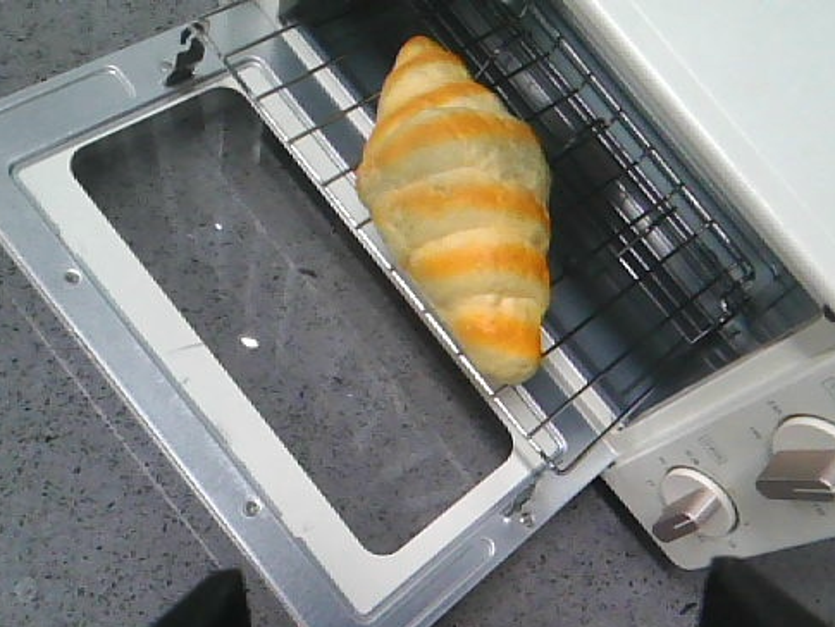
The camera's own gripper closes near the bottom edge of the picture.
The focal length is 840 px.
Query: What would it take, sideways and vertically, for the arm to point at the bread at <455, 171>? Roughly is fine.
Result: 1 cm to the left / 4 cm up
Query: In the approach direction, what's the distance between the fingertips and the oven at <787, 362>? Roughly is fine.
Result: 18 cm
Query: How far is it, along the gripper's heading, from the fingertips to the bread at <455, 171>? Roughly is fine.
Result: 24 cm
Query: Need the left-right offset of the oven at <787, 362> wrt the fingertips. Roughly is fine.
Result: 11 cm to the right
